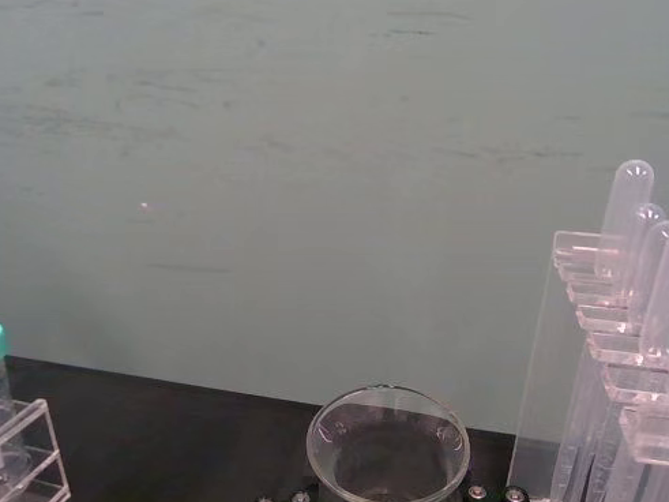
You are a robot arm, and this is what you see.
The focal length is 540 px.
Query: Tell me how far it is between pixel (628, 128) and pixel (185, 232). In metres, please. Digits only.
Result: 0.54
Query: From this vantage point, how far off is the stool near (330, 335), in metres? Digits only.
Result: stool not found
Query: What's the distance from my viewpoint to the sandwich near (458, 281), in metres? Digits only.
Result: not in the image
Query: Could you estimate how far pixel (615, 291) is from the camera, in metres? Digits only.
Result: 0.22
Query: depth of the pipette rack near (651, 404)
In metres, please. Digits only.
Result: 0.15
